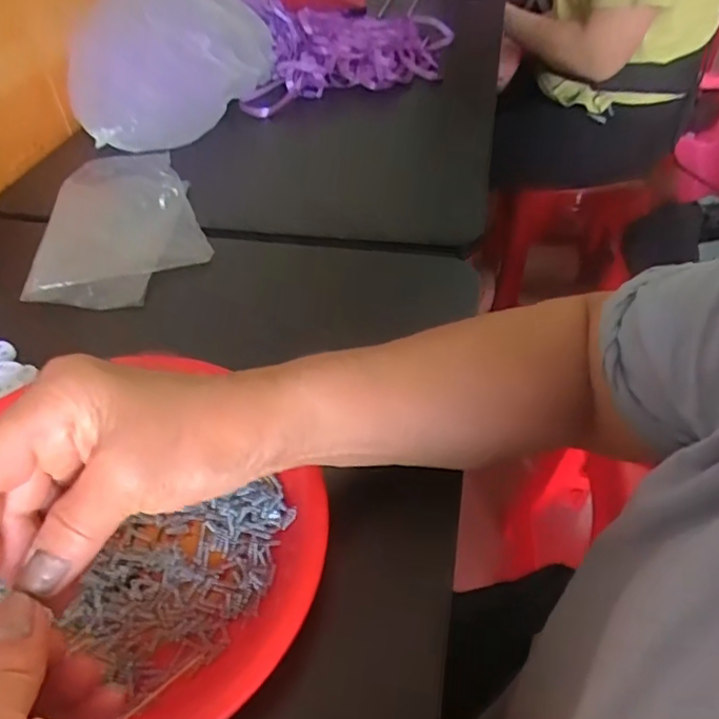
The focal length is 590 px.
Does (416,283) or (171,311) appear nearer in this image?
(171,311)

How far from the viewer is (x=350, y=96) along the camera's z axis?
0.772 metres

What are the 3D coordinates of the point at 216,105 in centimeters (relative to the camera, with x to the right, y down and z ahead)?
(-16.7, -29.5, 68.4)

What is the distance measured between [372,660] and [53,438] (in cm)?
23.8

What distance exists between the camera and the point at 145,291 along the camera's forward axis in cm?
47.4

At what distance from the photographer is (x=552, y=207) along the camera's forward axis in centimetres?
124.6

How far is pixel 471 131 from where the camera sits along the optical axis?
3.115 feet

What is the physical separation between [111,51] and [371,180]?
18.64 inches

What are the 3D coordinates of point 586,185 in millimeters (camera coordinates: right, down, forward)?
(444, -340, 1190)

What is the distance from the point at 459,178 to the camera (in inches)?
41.95

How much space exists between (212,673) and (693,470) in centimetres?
23.1

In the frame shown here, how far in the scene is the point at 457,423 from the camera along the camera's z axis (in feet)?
0.996

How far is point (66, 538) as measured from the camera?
21.5 cm

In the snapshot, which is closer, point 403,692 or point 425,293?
point 403,692

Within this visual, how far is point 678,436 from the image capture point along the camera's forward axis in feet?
1.010

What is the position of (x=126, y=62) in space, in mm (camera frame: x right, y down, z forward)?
(-250, -318, 626)

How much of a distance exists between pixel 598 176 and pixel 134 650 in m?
1.184

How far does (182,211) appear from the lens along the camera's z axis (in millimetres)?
551

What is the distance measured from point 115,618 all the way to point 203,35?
1.953 feet

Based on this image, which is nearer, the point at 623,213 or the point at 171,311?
the point at 171,311

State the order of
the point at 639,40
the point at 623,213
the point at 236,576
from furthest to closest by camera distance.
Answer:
the point at 623,213 > the point at 639,40 > the point at 236,576

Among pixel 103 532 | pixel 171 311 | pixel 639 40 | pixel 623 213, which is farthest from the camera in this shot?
pixel 623 213

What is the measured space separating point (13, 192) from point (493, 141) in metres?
0.725
